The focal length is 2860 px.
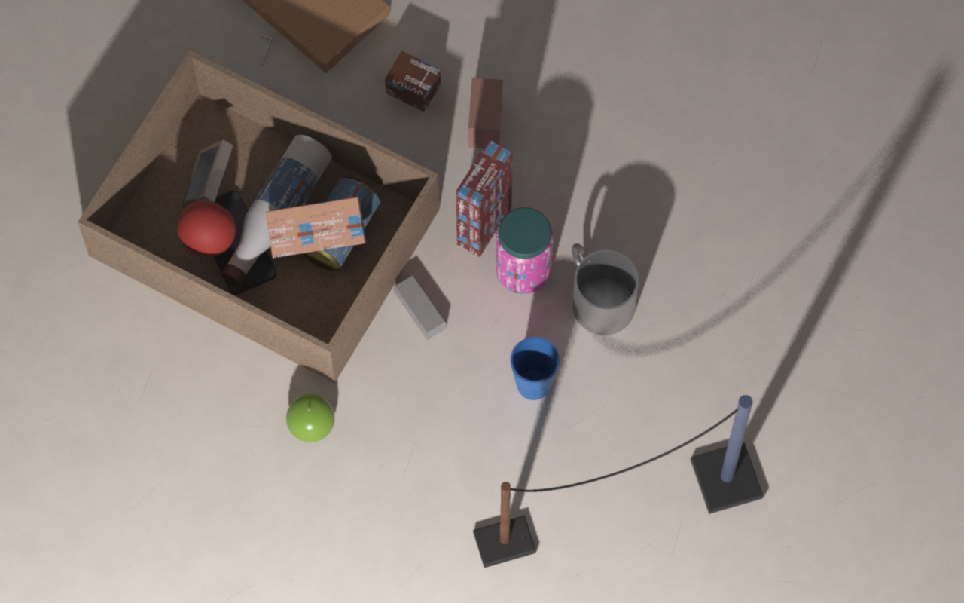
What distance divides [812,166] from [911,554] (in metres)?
0.59

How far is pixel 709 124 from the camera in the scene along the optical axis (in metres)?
4.12

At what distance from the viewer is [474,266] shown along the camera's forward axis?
13.242 ft

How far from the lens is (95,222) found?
13.039ft

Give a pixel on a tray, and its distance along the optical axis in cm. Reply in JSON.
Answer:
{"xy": [207, 173], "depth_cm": 405.1}

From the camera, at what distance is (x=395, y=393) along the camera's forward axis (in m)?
3.96

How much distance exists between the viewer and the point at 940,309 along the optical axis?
401.2 centimetres

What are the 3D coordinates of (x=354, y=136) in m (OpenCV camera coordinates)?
(-0.177, -0.230, 3.979)

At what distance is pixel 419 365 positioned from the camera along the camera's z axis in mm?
3980

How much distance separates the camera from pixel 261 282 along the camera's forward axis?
4.02m

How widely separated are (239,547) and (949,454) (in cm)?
97.9

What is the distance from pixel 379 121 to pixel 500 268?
311 mm

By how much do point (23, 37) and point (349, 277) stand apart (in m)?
0.61

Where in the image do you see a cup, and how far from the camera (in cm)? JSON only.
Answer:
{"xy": [534, 366], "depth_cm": 396.6}

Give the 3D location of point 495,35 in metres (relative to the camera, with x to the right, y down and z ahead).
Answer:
(0.019, -0.387, 4.172)

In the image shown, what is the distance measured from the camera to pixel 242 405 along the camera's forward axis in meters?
3.96
